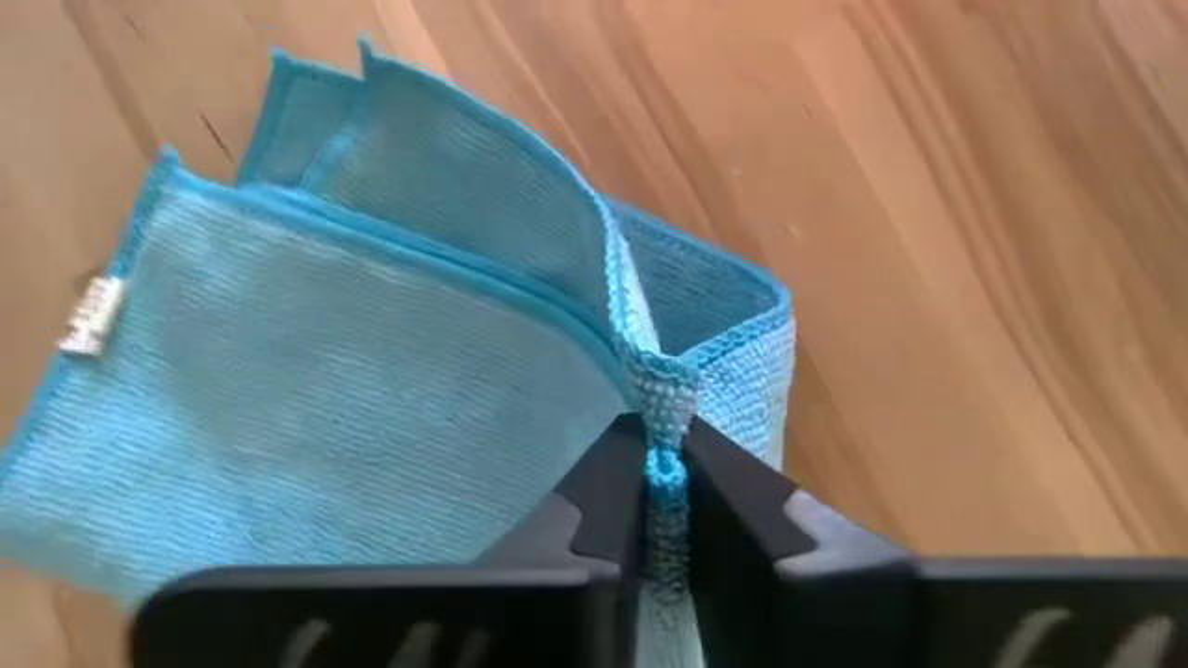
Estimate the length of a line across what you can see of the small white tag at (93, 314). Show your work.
True span ≈ 2.4 cm
Opposite edges: (78, 353), (108, 277)
Span in pixels = √((108 - 78)² + (353 - 277)²) = 82 px
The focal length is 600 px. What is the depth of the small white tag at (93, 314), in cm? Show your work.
Distance = focal length · true span / span in pixels = 600 · 2.4 / 82 = 17.6 cm
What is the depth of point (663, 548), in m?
0.090
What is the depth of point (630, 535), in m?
0.068
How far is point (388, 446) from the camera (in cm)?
17.2
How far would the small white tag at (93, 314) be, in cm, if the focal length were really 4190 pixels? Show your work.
Distance = focal length · true span / span in pixels = 4190 · 2.4 / 82 = 122.6 cm
